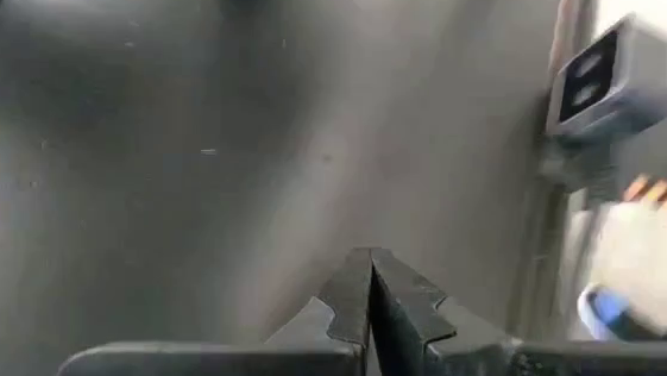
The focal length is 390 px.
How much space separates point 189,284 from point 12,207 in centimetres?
9.0

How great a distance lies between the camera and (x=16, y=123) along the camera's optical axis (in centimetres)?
18.9

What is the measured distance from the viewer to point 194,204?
184 millimetres

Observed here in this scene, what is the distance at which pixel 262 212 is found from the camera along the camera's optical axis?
0.18 metres

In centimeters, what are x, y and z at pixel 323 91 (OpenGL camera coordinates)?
(-0.5, 5.2, -20.8)

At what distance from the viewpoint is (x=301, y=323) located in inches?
2.48

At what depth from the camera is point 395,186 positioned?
0.639ft

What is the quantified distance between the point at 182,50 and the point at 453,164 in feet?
0.51

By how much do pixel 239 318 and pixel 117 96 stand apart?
128 mm

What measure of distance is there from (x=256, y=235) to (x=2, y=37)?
0.559 feet

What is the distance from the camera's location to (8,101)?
192mm

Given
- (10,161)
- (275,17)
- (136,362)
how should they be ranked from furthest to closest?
1. (275,17)
2. (10,161)
3. (136,362)

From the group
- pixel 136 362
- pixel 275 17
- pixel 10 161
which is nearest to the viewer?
pixel 136 362

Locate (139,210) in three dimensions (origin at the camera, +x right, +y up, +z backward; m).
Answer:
(-0.091, -0.010, -0.181)

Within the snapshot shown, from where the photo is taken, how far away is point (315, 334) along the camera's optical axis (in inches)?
2.33

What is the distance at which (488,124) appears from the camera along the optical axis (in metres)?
0.21

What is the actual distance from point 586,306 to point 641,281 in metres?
0.04

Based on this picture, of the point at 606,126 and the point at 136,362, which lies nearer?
the point at 136,362

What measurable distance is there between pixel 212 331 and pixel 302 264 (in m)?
0.05

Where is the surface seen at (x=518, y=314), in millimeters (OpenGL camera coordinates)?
(88, -60, -179)

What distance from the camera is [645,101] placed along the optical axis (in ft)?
0.53

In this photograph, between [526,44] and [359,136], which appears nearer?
[359,136]

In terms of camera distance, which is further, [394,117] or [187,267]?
[394,117]
